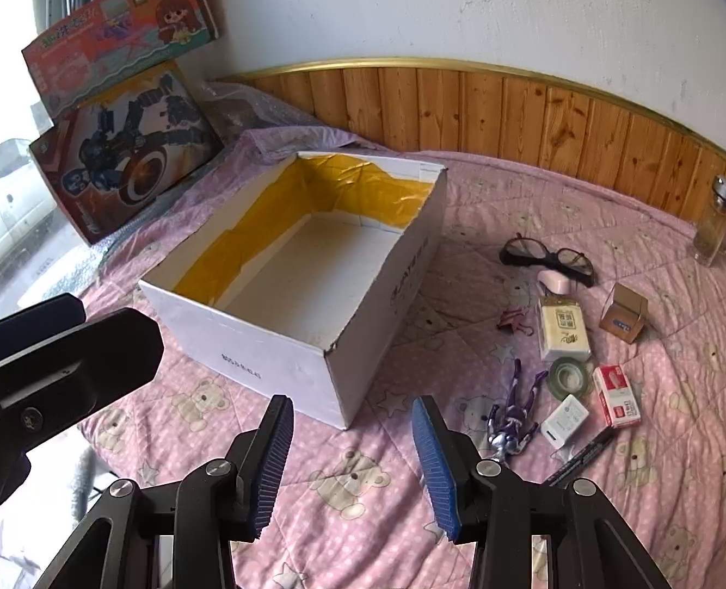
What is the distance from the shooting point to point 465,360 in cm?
33.2

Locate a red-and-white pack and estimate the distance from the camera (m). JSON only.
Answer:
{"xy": [617, 395], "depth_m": 0.258}

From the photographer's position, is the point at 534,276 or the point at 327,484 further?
the point at 534,276

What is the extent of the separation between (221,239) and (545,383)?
0.404m

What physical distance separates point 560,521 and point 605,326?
0.376 m

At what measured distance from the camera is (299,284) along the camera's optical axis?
1.433 ft

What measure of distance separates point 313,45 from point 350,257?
0.597 meters

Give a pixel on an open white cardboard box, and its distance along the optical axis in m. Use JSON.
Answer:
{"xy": [244, 348], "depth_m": 0.264}

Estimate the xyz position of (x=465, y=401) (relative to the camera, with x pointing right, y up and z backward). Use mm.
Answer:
(99, -100, -298)

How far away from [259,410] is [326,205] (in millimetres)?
341

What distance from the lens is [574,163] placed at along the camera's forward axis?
22.85 inches

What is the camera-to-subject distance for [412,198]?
17.92 inches

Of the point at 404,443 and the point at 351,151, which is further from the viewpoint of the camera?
the point at 351,151

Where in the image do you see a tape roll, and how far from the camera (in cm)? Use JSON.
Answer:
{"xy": [568, 376], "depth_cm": 30.2}

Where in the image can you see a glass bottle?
(715, 219)

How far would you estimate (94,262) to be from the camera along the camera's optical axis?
0.528 meters

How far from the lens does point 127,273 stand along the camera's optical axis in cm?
50.8

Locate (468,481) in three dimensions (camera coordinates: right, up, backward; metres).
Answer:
(0.027, -0.045, -0.070)

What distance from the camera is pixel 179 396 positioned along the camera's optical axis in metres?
0.321

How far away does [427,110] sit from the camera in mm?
665

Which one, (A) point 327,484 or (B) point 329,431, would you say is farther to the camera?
(B) point 329,431

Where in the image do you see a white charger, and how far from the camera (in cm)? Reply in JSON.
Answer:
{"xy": [565, 419], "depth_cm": 25.1}

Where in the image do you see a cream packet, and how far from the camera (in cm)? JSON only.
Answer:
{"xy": [563, 327], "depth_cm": 31.8}
